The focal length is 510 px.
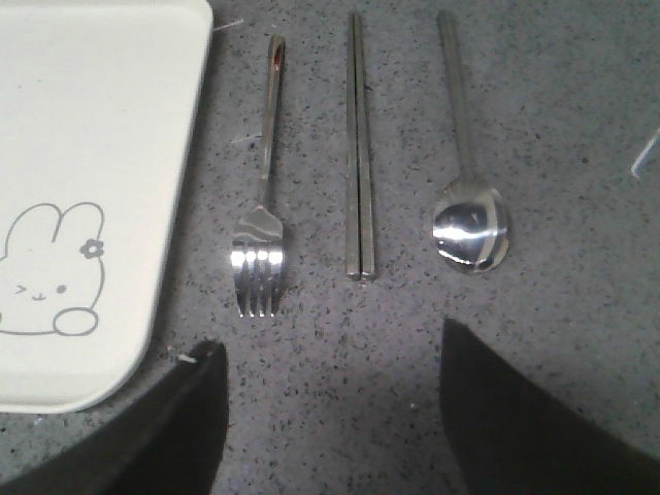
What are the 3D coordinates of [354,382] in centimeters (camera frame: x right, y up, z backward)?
(1.2, -6.3, -21.7)

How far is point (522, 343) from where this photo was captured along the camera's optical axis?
223mm

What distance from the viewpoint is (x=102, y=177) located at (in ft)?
0.90

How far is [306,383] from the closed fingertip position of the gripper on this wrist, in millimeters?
107

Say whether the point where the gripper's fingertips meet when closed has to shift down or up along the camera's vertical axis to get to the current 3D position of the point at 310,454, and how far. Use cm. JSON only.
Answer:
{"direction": "down", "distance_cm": 5.6}

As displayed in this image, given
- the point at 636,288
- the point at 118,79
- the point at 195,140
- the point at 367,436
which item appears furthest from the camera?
the point at 118,79

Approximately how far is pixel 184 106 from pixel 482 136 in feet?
0.56

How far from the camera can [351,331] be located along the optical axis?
229 mm

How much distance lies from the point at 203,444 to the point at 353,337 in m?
0.14

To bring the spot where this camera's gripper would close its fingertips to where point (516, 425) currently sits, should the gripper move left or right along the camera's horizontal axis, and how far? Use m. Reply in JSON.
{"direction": "right", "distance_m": 0.026}

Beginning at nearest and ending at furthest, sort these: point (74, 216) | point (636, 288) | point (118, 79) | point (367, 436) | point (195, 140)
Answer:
1. point (367, 436)
2. point (636, 288)
3. point (74, 216)
4. point (195, 140)
5. point (118, 79)

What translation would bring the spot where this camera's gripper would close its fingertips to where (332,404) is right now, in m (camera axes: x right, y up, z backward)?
(-0.001, -0.039, -0.097)

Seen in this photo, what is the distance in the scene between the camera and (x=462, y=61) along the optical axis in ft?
1.01

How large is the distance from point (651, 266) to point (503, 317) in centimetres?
7.5

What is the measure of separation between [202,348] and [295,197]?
0.17 m

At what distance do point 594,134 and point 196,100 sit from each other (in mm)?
218

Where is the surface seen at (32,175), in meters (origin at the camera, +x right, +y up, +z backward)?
(-0.159, 0.032, -0.276)

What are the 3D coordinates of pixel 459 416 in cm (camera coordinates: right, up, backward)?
(2.7, -3.7, -10.4)

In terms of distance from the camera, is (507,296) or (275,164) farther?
(275,164)

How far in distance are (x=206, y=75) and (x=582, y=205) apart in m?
0.22

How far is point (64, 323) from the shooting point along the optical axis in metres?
0.23

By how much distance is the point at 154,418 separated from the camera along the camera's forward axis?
81mm

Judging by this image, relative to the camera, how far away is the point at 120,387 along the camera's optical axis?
0.21m

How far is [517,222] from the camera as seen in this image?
0.829ft

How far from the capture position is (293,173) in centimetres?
27.2

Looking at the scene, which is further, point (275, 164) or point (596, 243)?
point (275, 164)

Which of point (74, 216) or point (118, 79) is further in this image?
point (118, 79)
